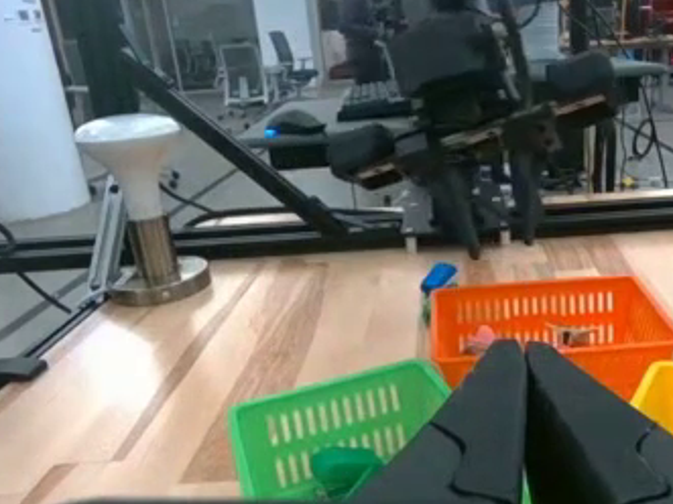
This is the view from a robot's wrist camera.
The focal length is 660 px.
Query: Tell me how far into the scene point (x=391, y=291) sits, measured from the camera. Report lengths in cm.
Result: About 63.9 centimeters
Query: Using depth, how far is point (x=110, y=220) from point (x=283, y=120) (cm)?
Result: About 56.0 centimeters
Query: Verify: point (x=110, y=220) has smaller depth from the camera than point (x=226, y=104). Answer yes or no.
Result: Yes
